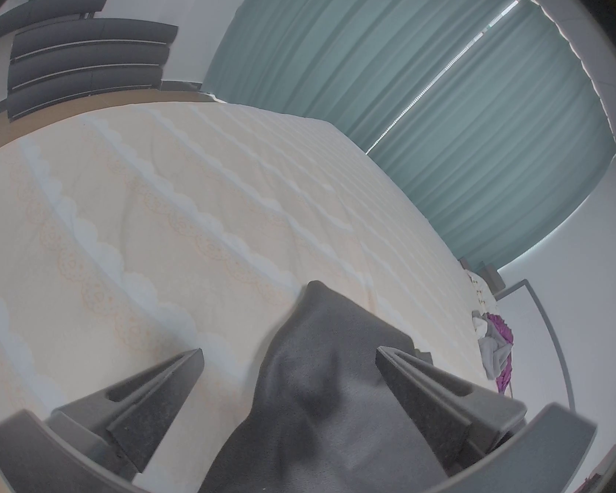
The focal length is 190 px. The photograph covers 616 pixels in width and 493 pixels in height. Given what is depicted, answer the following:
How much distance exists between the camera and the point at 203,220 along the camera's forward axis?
137 millimetres

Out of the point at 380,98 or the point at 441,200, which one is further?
the point at 441,200

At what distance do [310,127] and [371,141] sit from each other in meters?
0.924

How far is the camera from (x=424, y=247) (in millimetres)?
592

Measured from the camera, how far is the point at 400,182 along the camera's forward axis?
1.448 metres

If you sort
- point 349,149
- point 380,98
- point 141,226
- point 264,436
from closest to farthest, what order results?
1. point 264,436
2. point 141,226
3. point 349,149
4. point 380,98

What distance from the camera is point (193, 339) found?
87 mm

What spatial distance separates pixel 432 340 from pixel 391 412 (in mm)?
212

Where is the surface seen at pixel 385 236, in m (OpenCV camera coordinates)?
(0.160, -0.022, 0.381)

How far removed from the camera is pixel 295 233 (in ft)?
0.663

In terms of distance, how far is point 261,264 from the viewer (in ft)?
0.492

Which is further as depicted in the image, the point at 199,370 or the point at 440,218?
the point at 440,218

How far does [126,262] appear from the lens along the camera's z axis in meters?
0.084

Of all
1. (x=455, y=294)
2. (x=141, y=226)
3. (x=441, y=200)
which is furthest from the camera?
(x=441, y=200)

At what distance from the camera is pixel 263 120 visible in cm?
38.0

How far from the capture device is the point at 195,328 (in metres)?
0.091

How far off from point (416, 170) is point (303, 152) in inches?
53.32

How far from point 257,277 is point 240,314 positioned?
0.034 m

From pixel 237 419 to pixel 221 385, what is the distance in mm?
22

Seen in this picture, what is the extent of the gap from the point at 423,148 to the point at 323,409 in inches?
65.99

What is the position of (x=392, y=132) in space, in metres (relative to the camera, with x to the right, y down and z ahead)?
(0.643, -0.854, 1.268)

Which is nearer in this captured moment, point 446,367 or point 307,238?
point 307,238

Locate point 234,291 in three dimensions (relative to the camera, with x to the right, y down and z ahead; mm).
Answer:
(-50, 30, 121)
